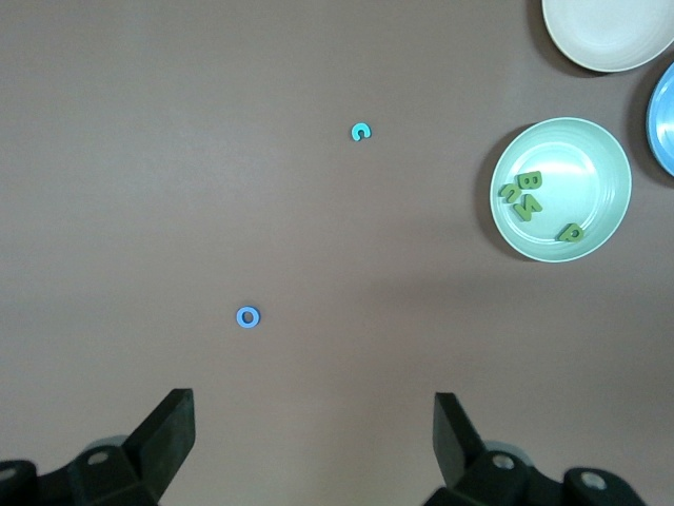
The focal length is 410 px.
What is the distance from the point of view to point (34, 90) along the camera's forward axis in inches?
21.57

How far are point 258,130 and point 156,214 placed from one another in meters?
0.188

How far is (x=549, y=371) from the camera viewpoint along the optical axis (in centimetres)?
62.9

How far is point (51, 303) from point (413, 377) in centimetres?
55.1

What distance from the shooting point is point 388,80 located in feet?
1.823

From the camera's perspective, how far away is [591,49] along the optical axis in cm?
55.1

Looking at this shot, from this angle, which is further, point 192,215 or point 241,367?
point 241,367

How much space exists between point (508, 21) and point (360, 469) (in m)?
0.693

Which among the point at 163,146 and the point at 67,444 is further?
the point at 67,444

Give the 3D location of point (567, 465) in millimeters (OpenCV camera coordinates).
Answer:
(368, 337, 656)

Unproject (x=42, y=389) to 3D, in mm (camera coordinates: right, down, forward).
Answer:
(-453, 201, 616)

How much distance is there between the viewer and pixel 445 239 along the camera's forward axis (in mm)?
593

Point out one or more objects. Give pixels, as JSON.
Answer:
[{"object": "blue ring", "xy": [246, 316]}]

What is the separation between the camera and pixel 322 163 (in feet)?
1.876

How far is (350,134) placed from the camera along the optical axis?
56.6 centimetres

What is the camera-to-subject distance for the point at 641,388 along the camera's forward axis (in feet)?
2.091

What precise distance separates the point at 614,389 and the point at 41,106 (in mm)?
939
